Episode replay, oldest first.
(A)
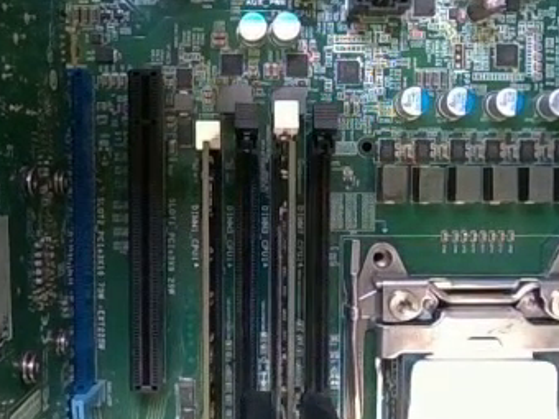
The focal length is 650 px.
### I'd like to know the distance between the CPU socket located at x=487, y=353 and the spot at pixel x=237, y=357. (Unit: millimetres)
71

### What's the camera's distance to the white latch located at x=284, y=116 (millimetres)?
169

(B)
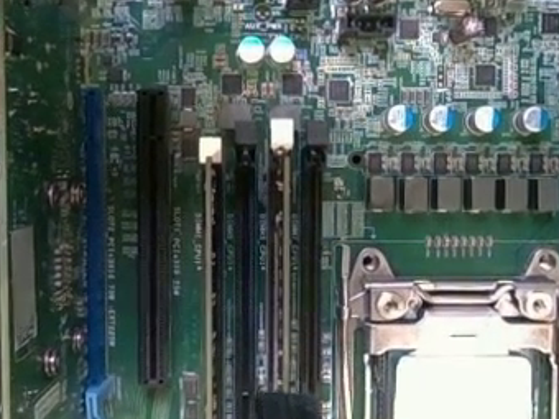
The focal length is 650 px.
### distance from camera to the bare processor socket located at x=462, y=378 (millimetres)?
203

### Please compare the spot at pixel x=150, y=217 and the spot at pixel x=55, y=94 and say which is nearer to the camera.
spot at pixel x=55, y=94

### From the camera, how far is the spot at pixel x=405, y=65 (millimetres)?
205

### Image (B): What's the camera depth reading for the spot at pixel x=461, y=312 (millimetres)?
204

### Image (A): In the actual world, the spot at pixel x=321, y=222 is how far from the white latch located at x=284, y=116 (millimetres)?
34

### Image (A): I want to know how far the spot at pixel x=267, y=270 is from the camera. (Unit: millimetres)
185

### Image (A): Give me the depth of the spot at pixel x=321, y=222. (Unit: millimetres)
185

